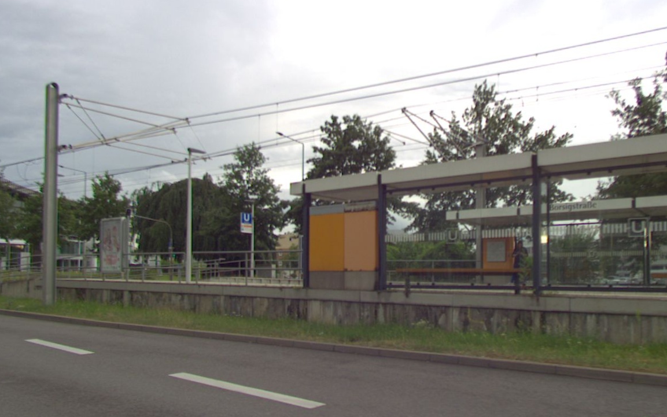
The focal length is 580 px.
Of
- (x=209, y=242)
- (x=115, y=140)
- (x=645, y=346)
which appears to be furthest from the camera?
(x=209, y=242)

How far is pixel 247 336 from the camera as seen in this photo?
38.6ft

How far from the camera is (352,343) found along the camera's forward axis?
10490 millimetres

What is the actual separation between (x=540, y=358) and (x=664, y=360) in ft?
5.64

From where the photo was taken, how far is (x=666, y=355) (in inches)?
326

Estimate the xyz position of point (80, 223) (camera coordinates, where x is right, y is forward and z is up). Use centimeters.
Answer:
(-2606, 6161, -163)

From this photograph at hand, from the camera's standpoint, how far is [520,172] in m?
11.4

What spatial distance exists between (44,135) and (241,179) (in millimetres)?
28603

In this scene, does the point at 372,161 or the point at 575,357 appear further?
the point at 372,161

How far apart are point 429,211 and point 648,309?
27048 mm

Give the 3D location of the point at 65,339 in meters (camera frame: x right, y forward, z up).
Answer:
(-5.70, 12.52, -2.73)

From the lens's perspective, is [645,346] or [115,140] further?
[115,140]

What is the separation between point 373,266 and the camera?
13008mm

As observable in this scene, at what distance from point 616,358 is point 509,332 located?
2.35 meters

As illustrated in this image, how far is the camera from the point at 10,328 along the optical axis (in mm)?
14961

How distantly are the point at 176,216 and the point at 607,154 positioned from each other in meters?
50.9

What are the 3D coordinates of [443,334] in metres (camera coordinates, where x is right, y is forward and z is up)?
(2.13, 10.83, -2.33)

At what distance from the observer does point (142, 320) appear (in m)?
15.3

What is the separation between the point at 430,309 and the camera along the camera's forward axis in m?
11.9

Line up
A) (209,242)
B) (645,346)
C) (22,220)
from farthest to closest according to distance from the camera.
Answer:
(22,220)
(209,242)
(645,346)

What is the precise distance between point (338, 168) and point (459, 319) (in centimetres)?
3209

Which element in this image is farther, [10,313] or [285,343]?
[10,313]

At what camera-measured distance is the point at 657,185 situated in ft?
93.1
